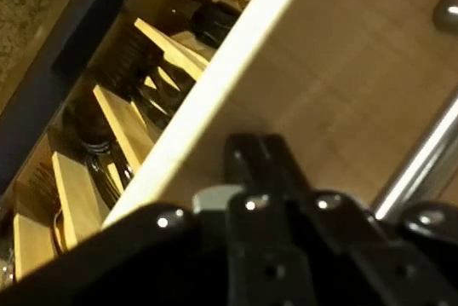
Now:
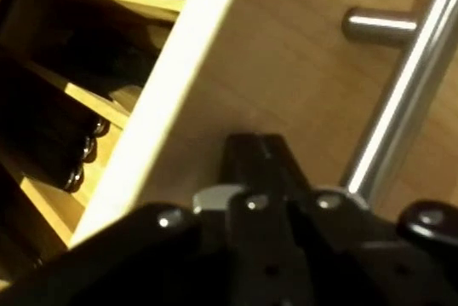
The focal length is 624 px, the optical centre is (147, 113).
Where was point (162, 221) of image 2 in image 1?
on the gripper
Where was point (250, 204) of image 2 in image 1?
on the gripper
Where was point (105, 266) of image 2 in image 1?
on the gripper
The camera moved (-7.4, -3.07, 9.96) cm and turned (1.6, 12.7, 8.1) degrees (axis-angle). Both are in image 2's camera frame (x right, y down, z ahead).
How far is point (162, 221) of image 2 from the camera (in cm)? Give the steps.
Match in image 1: it moves with the camera, so can't triangulate
Estimated depth ≈ 11.8 cm
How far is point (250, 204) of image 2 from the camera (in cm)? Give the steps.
Match in image 1: it moves with the camera, so can't triangulate
Estimated depth ≈ 12.7 cm
